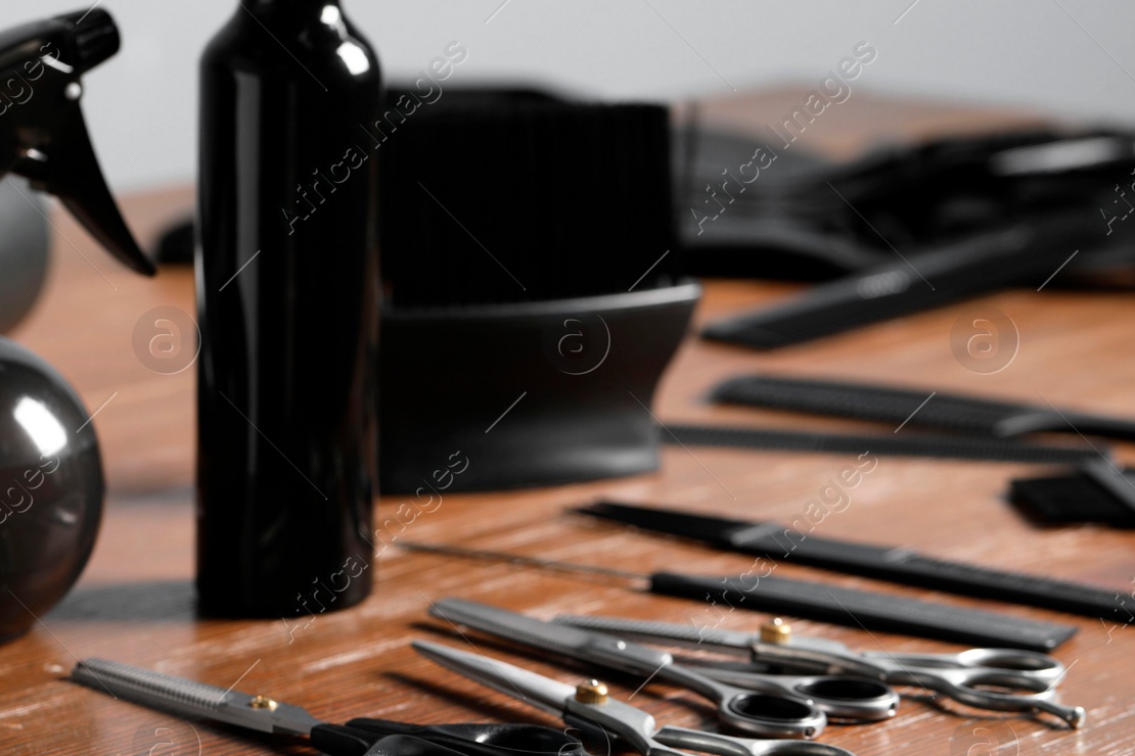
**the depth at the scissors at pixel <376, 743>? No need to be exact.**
27 inches.

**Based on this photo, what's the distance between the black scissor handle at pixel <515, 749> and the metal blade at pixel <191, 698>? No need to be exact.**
4 inches.

